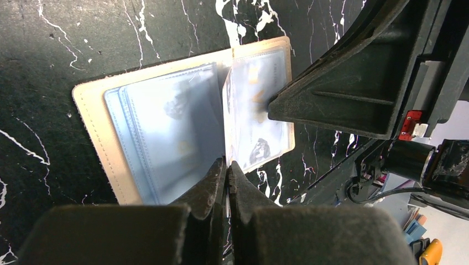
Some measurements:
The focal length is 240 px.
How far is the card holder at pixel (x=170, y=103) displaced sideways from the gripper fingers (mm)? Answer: 35 left
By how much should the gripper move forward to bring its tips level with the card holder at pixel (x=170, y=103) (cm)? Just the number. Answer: 2.7
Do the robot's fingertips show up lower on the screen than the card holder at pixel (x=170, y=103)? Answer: yes
